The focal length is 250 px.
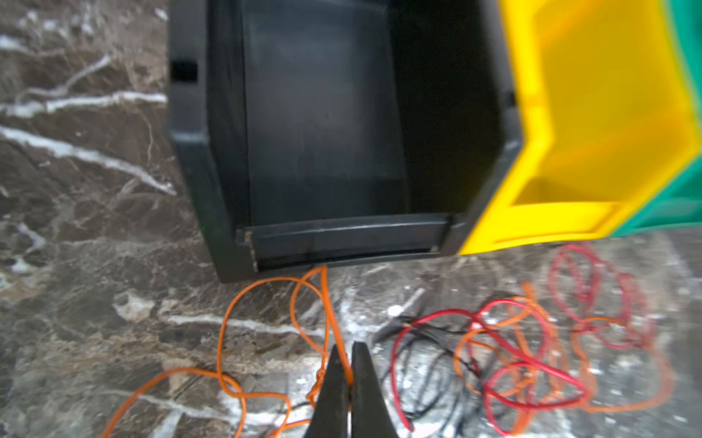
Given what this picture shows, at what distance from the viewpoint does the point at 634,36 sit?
14.2 centimetres

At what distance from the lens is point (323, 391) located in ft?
0.230

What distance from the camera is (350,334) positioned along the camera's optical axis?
145 millimetres

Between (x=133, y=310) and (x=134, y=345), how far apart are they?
0.051 ft

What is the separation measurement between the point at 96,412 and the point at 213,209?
0.378 ft

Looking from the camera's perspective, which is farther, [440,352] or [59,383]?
[440,352]

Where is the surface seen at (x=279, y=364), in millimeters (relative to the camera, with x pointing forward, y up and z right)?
(133, -74, -37)

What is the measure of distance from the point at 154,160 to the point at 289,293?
0.098 meters

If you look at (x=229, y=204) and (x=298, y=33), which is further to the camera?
(x=298, y=33)

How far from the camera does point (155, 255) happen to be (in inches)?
4.90

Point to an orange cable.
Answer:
(326,299)

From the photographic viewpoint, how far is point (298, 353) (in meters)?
0.136

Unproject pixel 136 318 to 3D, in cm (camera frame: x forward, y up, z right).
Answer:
(11.9, -4.5, -10.3)

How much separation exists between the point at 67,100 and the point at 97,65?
0.073ft

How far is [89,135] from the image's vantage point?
4.87 inches

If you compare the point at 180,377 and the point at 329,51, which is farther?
the point at 329,51

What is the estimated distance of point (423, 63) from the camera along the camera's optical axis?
138 millimetres

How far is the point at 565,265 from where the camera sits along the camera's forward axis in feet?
0.645
